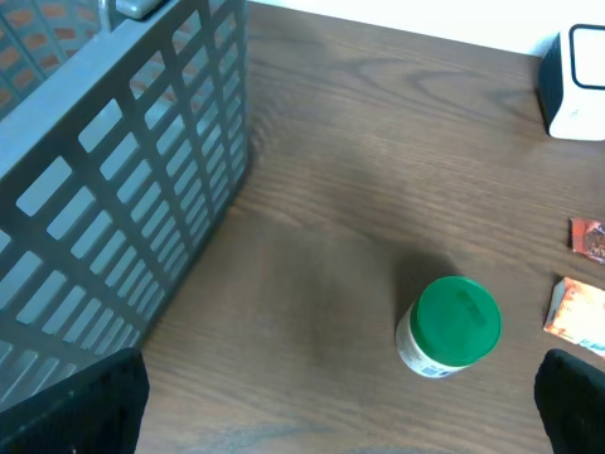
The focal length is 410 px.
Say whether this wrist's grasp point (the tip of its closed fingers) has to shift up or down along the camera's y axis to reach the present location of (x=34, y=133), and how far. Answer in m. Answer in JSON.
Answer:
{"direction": "up", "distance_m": 0.067}

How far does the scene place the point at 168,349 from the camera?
0.372m

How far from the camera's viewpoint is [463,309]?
0.301 m

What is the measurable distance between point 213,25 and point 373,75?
33.5 centimetres

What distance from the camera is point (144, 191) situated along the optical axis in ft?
0.803

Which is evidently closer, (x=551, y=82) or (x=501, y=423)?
(x=501, y=423)

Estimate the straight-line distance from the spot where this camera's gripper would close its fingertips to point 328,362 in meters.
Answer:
0.283

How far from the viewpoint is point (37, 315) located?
202 mm

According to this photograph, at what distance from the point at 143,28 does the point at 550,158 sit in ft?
1.536

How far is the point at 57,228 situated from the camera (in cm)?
18.9

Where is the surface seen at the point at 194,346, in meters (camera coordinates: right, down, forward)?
(-0.095, 0.106, 0.373)

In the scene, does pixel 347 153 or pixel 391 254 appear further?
pixel 347 153

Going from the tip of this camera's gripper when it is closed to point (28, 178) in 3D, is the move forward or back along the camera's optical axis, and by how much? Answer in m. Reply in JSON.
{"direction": "forward", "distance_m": 0.062}

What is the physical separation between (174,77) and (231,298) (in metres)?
0.223

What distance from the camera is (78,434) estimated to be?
8.1cm

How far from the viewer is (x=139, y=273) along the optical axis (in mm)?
285

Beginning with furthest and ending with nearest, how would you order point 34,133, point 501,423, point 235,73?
point 501,423
point 235,73
point 34,133

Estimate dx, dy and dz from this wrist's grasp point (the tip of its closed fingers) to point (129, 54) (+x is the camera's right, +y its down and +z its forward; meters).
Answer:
(-0.077, -0.103, 0.077)

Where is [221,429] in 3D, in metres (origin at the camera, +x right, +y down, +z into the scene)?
(-0.066, 0.166, 0.342)

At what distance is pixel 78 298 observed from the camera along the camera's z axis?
9.04 inches

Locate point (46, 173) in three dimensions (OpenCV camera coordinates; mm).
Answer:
(-98, -21, 165)

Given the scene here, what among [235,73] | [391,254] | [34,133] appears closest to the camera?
[34,133]

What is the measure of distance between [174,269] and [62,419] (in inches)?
10.94

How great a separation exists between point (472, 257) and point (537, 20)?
353mm

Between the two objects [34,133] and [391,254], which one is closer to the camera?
[34,133]

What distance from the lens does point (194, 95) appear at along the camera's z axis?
0.832ft

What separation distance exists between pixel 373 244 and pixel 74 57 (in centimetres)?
31.0
